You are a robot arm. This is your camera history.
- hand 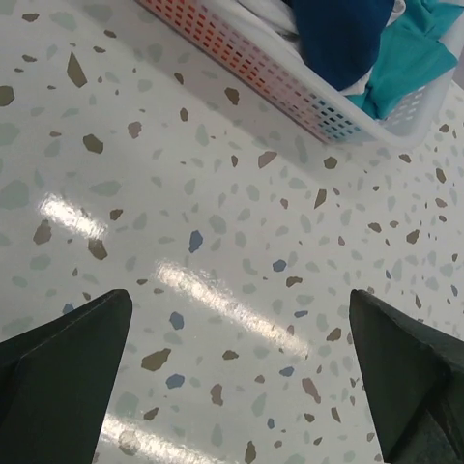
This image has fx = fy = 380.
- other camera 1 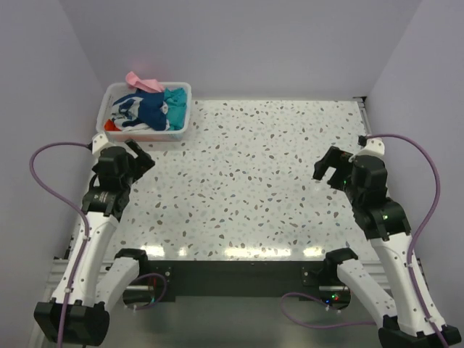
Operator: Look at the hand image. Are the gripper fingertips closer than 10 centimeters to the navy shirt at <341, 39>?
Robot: no
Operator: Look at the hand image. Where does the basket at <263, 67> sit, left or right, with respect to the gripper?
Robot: right
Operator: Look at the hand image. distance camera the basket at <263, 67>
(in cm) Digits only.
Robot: 34.5
